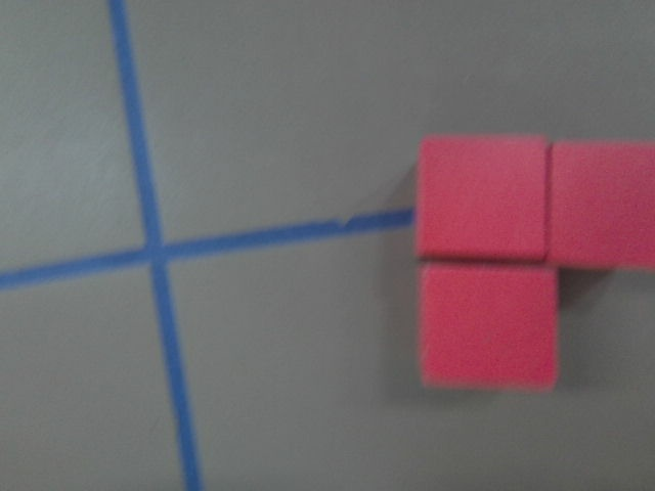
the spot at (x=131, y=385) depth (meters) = 0.27
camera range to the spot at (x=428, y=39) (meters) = 0.25
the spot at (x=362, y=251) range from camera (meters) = 0.25
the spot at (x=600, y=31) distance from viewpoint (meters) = 0.24
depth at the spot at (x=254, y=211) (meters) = 0.26
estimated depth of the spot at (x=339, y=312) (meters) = 0.26
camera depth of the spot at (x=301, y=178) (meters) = 0.26
